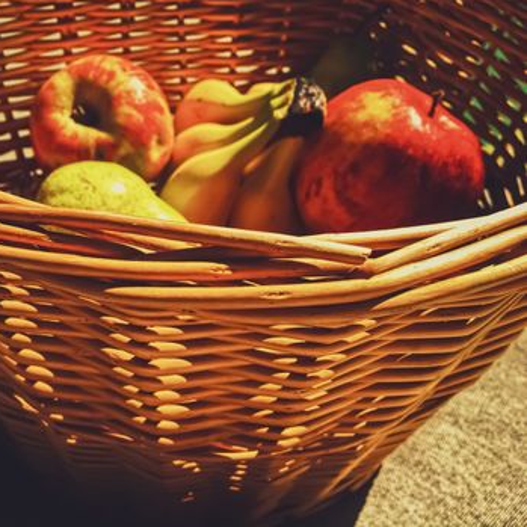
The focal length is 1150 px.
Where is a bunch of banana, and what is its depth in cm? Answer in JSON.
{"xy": [221, 144], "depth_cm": 67.1}
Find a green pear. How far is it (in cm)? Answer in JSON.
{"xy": [104, 191], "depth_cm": 60.0}
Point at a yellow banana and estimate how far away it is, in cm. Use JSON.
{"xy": [215, 177], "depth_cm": 64.2}
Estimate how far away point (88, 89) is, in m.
0.681
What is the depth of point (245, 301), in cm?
44.3
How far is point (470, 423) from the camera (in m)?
0.678
